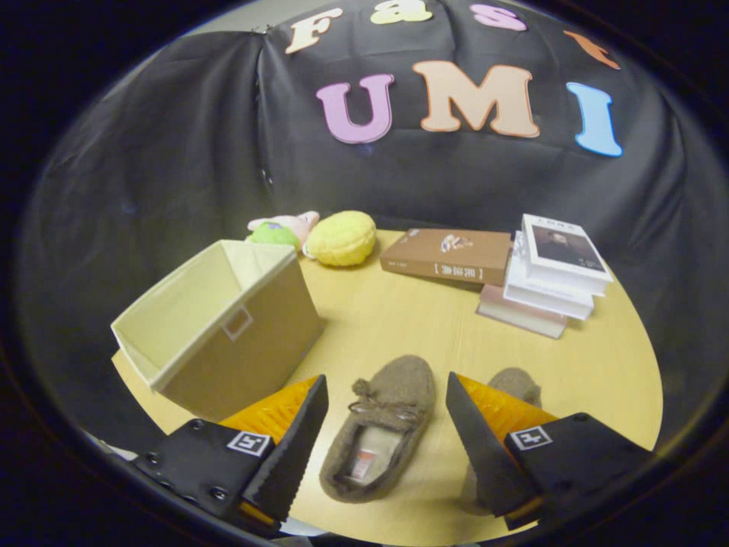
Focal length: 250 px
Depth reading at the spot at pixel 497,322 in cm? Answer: 37.7 cm
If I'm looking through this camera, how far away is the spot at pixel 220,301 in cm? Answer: 42.7 cm
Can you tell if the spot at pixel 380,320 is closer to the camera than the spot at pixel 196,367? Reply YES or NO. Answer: NO
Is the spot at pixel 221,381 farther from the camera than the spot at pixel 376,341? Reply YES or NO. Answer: NO
